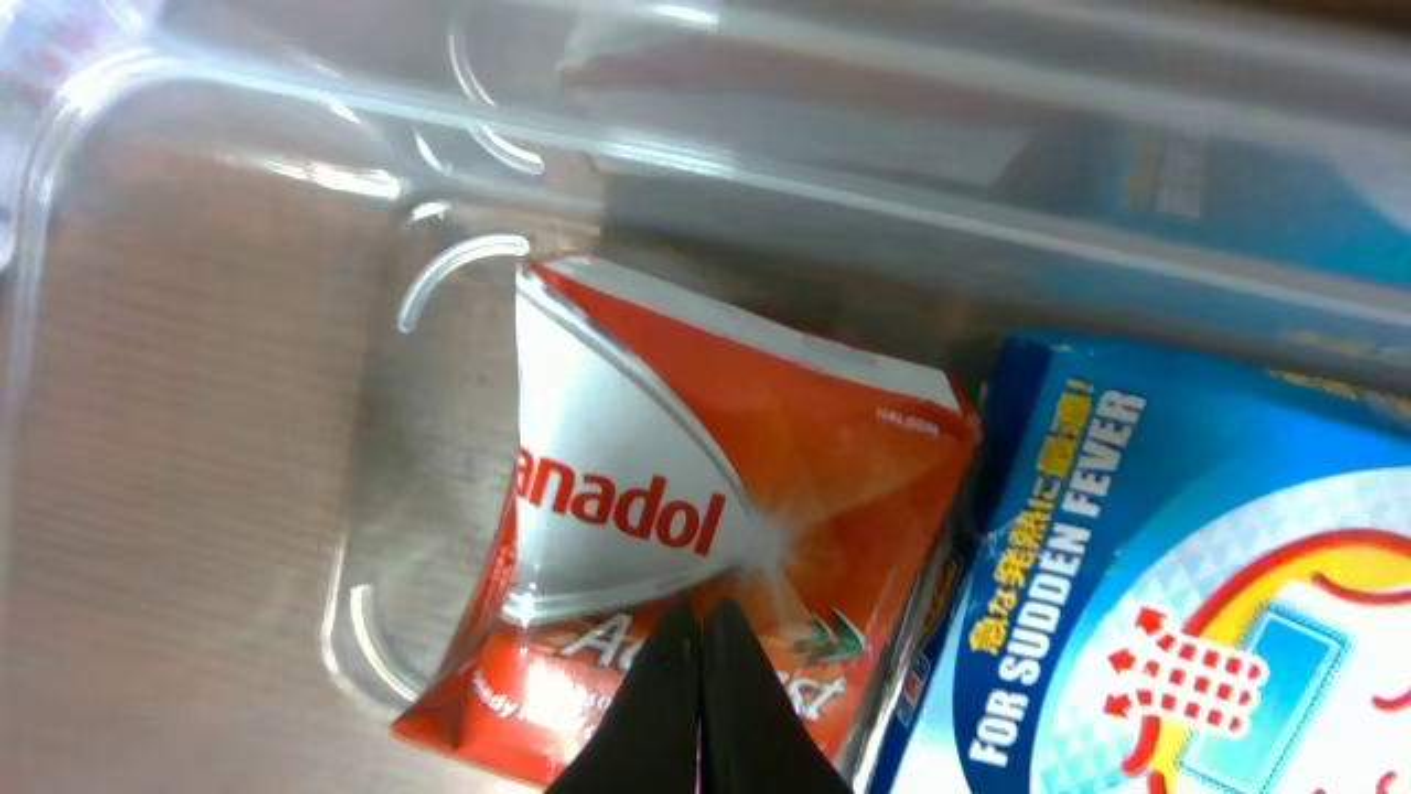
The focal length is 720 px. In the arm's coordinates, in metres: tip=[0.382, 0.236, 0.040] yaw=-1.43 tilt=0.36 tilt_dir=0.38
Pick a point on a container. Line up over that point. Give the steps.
Container: at (913, 173)
Going straight down, the gripper lands at: (719, 549)
Gap right in the picture: about 0.036 m
Gap up in the picture: about 0.073 m
Picture right, in the arm's axes = (cos(yaw), sin(yaw)) = (cos(-1.43), sin(-1.43)) = (0.140, -0.990)
Picture up, in the arm's axes = (-sin(yaw), cos(yaw)) = (0.990, 0.140)
Move = gap right * picture right + gap up * picture up = 0.036 * (0.140, -0.990) + 0.073 * (0.990, 0.140) = (0.077, -0.025) m
New position = tip + move = (0.382, 0.236) + (0.077, -0.025) = (0.459, 0.211) m
Length of the move = sqrt(0.077^2 + (-0.025)^2) = 0.081 m
Lined up before the move (within 0.02 m)? 0.081 >= 0.02, so no
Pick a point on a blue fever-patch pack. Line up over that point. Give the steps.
Blue fever-patch pack: at (1169, 651)
Going straight down, the gripper lands at: (719, 549)
Gap right in the picture: about 0.070 m
Gap up in the picture: about -0.004 m
Picture right, in the arm's axes = (cos(yaw), sin(yaw)) = (cos(-1.43), sin(-1.43)) = (0.140, -0.990)
Picture up, in the arm's axes = (-sin(yaw), cos(yaw)) = (0.990, 0.140)
Move = gap right * picture right + gap up * picture up = 0.070 * (0.140, -0.990) + (-0.004) * (0.990, 0.140) = (0.006, -0.070) m
New position = tip + move = (0.382, 0.236) + (0.006, -0.070) = (0.388, 0.166) m
Length of the move = sqrt(0.006^2 + (-0.070)^2) = 0.070 m
Lined up before the move (within 0.02 m)? 0.070 >= 0.02, so no
